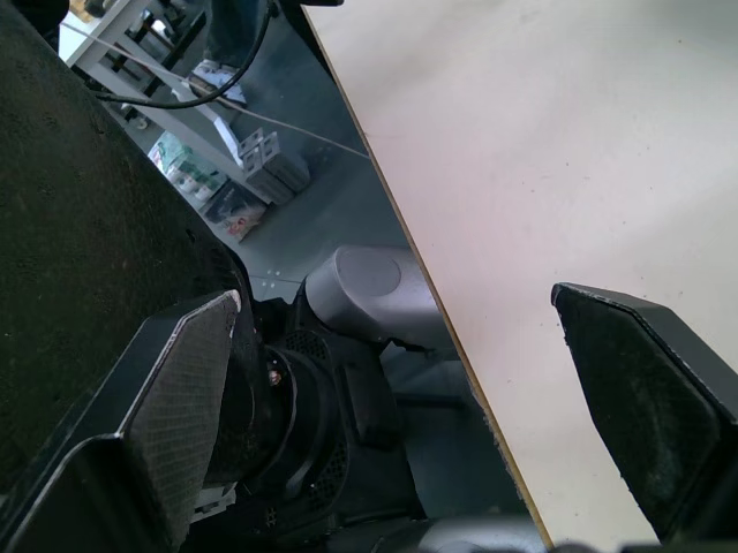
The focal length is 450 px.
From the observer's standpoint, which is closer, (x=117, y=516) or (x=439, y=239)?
(x=117, y=516)

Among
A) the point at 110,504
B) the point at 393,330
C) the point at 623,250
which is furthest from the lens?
the point at 393,330

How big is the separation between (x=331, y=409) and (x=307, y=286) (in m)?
0.152

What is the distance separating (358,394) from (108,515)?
11.39 inches

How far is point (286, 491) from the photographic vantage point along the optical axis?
300 millimetres

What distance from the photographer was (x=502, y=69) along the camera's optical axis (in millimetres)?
261

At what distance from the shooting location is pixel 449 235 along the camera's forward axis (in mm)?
231

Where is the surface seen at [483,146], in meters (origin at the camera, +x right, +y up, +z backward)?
(0.060, 0.068, -0.243)

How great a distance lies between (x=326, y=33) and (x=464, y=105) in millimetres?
204

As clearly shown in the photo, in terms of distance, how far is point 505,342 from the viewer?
188 millimetres

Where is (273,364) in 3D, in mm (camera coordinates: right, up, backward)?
(-68, -63, -311)

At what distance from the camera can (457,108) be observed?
26.8 cm

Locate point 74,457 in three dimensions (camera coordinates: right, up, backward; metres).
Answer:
(-0.038, -0.023, -0.056)

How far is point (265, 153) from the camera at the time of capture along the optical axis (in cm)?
141.0

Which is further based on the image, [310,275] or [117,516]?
[310,275]

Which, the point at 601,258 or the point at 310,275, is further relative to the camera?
the point at 310,275

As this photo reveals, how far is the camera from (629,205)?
183 millimetres

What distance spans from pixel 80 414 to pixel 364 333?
1.214 feet

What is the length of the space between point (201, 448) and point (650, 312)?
83 mm

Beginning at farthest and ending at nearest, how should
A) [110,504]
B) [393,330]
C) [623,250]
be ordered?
[393,330]
[623,250]
[110,504]

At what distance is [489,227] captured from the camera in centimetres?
21.8

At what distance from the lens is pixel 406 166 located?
271 millimetres

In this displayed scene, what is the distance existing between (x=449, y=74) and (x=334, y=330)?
0.795 ft
